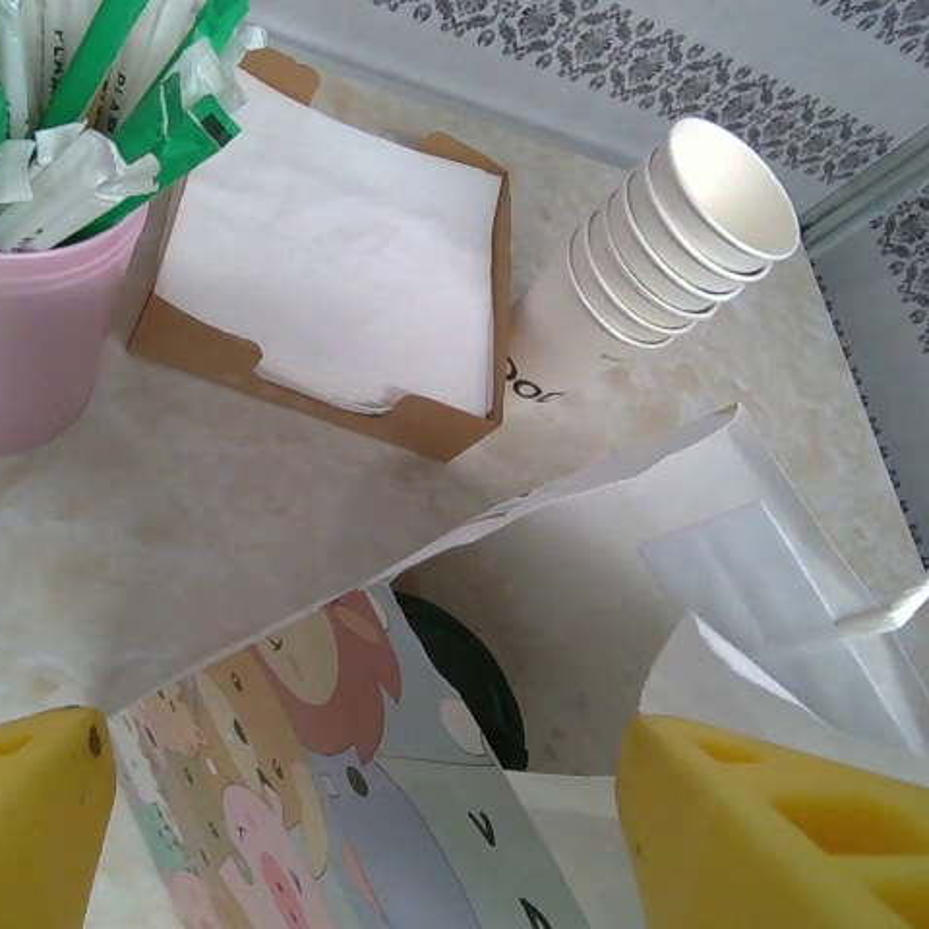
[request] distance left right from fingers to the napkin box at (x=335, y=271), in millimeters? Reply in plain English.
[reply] The TCP must translate sideways to align with the napkin box at (x=335, y=271), by 18 mm left.
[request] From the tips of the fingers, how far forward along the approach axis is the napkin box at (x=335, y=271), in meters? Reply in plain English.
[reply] Ignoring sideways offset, the napkin box at (x=335, y=271) is ahead of the fingertips along the gripper's axis by 0.372 m.
